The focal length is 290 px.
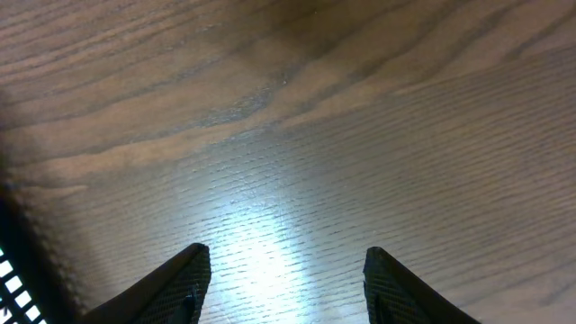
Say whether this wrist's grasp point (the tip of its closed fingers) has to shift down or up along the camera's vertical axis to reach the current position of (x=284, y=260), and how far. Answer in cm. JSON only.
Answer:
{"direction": "down", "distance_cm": 3.7}

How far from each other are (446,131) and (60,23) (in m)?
0.25

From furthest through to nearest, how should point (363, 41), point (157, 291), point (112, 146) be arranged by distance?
point (112, 146) → point (363, 41) → point (157, 291)

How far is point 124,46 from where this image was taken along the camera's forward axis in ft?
0.58

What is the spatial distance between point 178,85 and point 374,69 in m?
0.12

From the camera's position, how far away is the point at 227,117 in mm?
187

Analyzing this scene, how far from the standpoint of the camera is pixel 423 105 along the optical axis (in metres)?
0.18

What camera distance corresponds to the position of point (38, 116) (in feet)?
0.62

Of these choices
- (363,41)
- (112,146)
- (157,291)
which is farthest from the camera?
(112,146)

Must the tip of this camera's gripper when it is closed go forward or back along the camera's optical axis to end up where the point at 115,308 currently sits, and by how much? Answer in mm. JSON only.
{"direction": "back", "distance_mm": 36}

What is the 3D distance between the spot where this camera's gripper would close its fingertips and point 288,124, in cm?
10.8

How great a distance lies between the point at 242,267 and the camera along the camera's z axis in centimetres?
21.2

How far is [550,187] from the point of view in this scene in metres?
0.19

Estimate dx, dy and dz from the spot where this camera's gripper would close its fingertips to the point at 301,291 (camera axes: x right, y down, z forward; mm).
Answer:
(12, 61, 120)

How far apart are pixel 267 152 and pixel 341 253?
8.9 cm

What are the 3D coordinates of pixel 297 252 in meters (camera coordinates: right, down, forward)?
(0.009, 0.065, 0.207)

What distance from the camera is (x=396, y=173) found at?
19.1cm

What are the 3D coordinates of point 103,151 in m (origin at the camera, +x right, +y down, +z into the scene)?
(-0.122, -0.006, 0.195)

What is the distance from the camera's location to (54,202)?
20.4cm

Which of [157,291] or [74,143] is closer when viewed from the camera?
[157,291]

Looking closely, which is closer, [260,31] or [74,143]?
[260,31]

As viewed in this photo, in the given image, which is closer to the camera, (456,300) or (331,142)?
(331,142)

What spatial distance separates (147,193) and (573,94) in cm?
27.8

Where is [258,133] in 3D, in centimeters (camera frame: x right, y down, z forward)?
(-1.7, -1.7, 18.8)

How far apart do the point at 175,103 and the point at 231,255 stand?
0.367 feet

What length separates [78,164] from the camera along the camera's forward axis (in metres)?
0.20

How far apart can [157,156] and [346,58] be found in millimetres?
137
